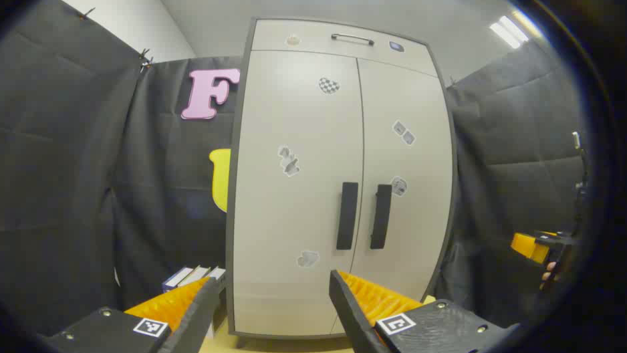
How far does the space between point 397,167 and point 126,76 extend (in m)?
1.342

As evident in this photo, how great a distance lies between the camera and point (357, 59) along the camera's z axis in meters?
0.457

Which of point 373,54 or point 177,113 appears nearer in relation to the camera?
point 373,54

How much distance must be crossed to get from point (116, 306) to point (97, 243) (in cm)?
42.3

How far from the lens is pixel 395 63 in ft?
1.544

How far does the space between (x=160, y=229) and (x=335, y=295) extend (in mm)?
990

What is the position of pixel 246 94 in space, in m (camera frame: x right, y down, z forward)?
(-0.137, -0.203, 0.415)

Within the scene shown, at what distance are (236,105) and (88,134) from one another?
2.638ft

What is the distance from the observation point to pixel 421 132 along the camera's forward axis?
1.535ft

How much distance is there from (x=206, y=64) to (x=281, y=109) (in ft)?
2.886

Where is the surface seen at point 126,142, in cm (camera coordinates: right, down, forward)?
(-90.6, -19.6, 73.6)

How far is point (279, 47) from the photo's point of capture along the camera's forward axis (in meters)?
0.434

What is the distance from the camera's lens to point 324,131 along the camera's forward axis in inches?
17.19

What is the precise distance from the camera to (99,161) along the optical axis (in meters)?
0.588

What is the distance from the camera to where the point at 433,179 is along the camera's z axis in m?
0.468

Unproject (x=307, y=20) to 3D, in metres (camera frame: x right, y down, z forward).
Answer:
(0.013, -0.497, 0.452)

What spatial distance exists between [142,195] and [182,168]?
0.254 metres

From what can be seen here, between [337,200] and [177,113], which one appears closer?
[337,200]

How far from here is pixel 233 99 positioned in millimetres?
925

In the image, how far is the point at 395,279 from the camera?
0.451 meters
